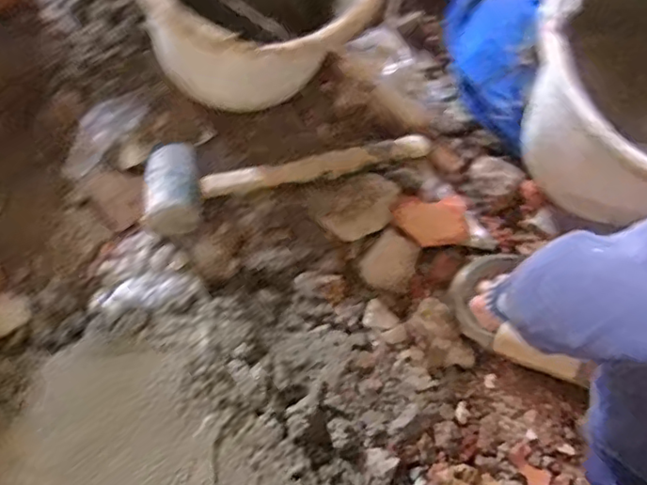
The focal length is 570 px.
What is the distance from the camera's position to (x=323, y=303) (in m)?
0.63

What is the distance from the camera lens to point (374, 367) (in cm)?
60.2

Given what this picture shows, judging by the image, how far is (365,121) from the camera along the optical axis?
67.7 cm

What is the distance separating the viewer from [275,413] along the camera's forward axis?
53.8 cm

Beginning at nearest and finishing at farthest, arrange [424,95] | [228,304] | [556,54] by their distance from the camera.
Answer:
[556,54] → [228,304] → [424,95]

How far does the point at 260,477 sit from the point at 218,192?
0.28m

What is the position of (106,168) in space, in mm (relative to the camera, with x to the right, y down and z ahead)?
(-249, -84, 633)

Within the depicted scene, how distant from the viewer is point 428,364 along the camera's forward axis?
1.982 ft

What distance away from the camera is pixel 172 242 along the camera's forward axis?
0.61 m

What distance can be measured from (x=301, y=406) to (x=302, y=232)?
0.618ft

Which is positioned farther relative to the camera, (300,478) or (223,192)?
(223,192)

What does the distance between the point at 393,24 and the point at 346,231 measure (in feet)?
0.96

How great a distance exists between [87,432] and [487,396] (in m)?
0.39

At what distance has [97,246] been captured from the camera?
1.981 ft

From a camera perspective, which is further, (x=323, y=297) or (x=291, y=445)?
(x=323, y=297)

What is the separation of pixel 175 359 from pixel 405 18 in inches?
19.76

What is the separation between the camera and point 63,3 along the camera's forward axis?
0.68 m

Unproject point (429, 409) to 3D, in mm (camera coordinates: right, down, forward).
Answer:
(106, 168, 590)

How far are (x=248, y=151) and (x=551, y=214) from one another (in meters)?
0.35

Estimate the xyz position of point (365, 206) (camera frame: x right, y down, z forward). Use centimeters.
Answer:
(4.3, -3.9, 60.7)

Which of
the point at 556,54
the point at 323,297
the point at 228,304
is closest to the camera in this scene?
the point at 556,54

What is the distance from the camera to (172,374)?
0.53 m
